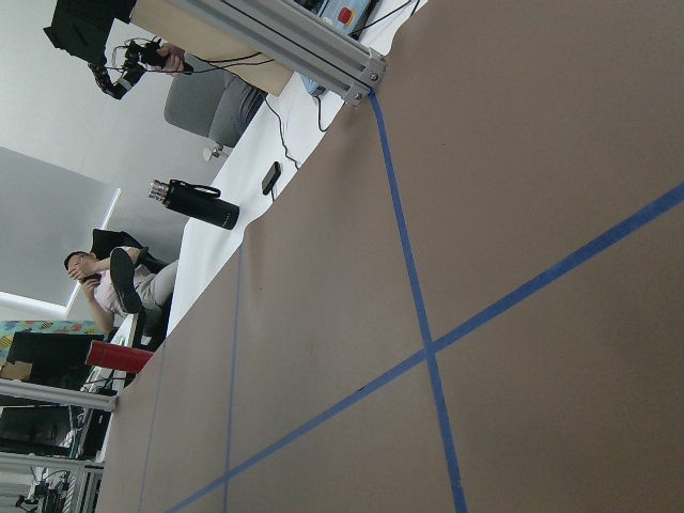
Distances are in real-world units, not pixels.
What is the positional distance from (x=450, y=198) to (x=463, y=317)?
4.50 inches

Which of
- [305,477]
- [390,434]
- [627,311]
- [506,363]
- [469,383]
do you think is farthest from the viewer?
[305,477]

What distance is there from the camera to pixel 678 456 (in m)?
0.239

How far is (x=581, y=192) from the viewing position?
0.329 metres

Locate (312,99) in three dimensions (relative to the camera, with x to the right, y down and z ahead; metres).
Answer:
(-0.068, -0.351, 1.117)

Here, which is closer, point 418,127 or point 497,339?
point 497,339

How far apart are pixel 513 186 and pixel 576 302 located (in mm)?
112

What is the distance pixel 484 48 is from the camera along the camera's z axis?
18.23 inches

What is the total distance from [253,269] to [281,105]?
64.9 cm

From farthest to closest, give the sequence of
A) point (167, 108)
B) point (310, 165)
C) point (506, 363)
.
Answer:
point (167, 108) > point (310, 165) > point (506, 363)

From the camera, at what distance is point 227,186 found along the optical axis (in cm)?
152.4

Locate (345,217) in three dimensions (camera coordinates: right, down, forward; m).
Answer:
(0.004, -0.045, 0.593)

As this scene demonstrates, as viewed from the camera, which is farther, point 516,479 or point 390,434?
point 390,434

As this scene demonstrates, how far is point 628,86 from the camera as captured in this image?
32.3cm

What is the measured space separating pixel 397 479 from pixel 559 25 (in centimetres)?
38.4

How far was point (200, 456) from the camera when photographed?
2.473ft

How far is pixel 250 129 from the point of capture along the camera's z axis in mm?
1484

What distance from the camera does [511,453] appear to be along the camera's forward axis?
1.031 feet

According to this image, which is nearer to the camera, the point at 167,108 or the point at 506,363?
the point at 506,363

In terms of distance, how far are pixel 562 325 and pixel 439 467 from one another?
138mm

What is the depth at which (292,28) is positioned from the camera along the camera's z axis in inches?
22.25

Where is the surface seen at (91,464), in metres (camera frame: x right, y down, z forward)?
(-0.929, 0.776, 1.818)

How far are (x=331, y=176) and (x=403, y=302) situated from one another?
263mm
